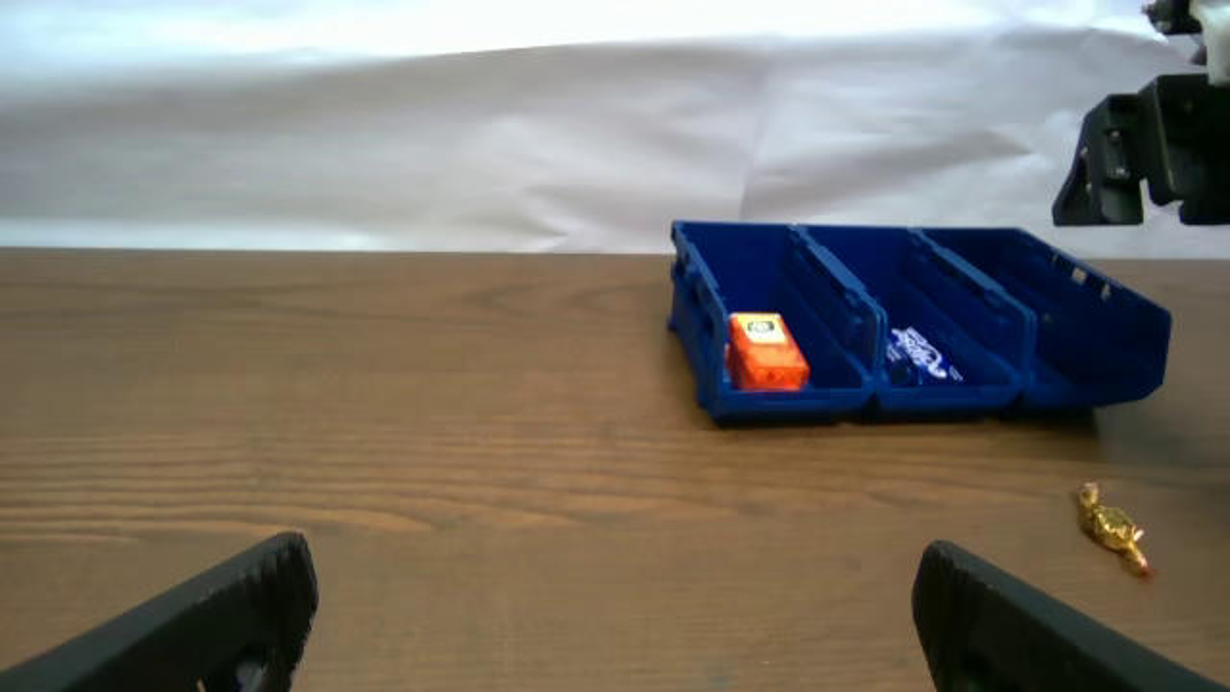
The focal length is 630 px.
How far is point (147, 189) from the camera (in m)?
0.56
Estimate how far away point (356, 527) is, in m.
0.32
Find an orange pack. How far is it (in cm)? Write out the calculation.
Location: (765, 364)
Edge pixels: (729, 351), (798, 351)
Size in pixels = 798 - 729 = 69 px
Physical size: about 4.4 cm
Distance from the camera = focal length * physical size / size in pixels = 630 * 4.4 / 69 = 40.2 cm
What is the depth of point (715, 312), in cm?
38.5
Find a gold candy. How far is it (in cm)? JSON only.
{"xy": [1111, 529], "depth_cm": 32.8}
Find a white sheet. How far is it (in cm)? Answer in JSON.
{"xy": [523, 125], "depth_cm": 55.5}
